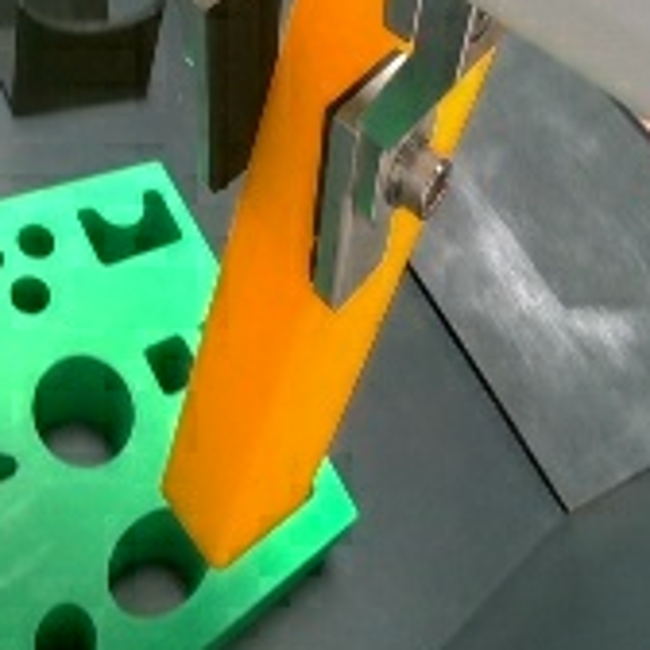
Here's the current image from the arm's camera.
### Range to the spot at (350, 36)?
About 13.2cm.

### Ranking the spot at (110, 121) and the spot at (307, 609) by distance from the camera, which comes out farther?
The spot at (110, 121).

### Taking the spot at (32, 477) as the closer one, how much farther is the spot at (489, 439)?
About 23.5cm.

